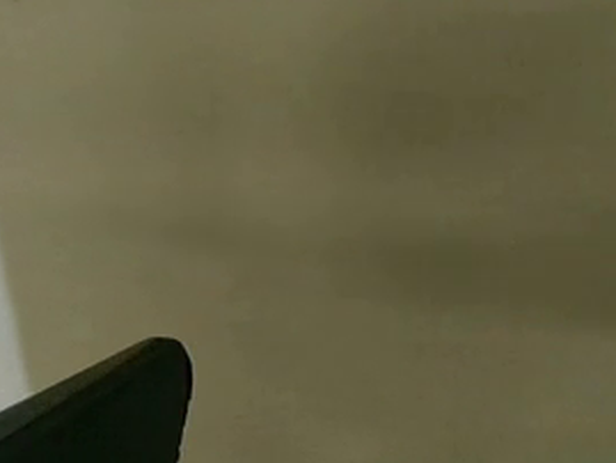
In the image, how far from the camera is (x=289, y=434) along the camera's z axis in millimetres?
201

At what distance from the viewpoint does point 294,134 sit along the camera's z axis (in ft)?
0.591

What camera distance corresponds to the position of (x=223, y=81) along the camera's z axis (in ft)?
0.598

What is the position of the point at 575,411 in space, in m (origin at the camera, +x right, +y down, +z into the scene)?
(0.054, 0.036, 0.176)

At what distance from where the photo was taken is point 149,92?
0.619 feet

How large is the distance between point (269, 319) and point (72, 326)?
0.046 metres

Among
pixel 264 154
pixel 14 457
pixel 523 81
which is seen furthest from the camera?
pixel 264 154

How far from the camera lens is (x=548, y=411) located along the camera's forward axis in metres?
0.178

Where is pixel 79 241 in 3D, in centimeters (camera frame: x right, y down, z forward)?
(-4.8, 0.2, 20.4)

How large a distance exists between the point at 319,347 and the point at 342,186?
0.035 m

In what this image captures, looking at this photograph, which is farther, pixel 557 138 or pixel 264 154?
pixel 264 154

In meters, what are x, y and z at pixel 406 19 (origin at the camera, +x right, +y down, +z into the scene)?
(0.018, -0.039, 0.165)

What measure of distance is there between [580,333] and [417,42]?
2.51 inches

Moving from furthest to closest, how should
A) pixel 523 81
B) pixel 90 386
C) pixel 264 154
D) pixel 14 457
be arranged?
1. pixel 264 154
2. pixel 523 81
3. pixel 90 386
4. pixel 14 457

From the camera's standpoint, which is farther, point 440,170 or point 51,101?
point 51,101

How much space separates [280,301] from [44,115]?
61mm

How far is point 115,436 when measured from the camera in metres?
0.126

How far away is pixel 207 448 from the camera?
21.0 cm

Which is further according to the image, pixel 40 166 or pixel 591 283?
pixel 40 166

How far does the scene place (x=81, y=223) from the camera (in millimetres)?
203

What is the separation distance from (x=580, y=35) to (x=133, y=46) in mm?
87

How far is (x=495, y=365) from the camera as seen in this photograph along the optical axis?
17.9 centimetres

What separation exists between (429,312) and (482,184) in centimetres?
2.9
